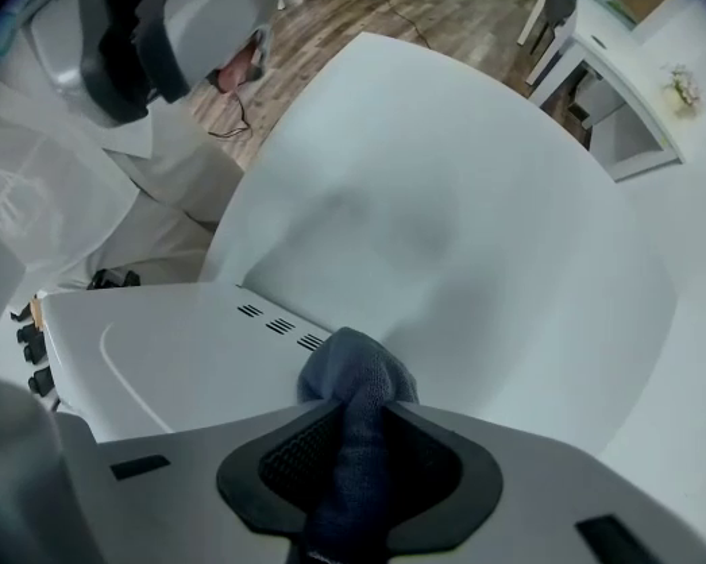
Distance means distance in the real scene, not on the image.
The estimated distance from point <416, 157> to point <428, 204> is 73 mm.
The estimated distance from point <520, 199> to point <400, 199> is 180 mm.
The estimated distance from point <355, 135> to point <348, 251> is 178 mm.
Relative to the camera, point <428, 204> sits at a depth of 261 mm.
